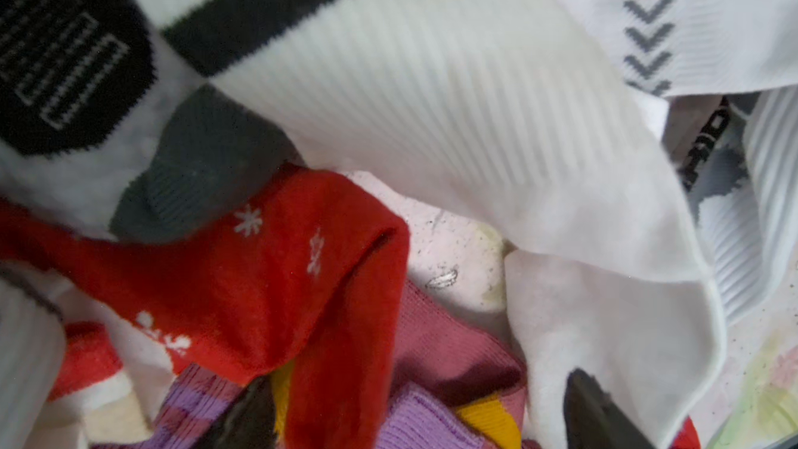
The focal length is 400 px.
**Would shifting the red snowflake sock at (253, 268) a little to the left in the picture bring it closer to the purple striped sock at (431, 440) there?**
no

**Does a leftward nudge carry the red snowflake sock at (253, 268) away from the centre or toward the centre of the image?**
away from the centre

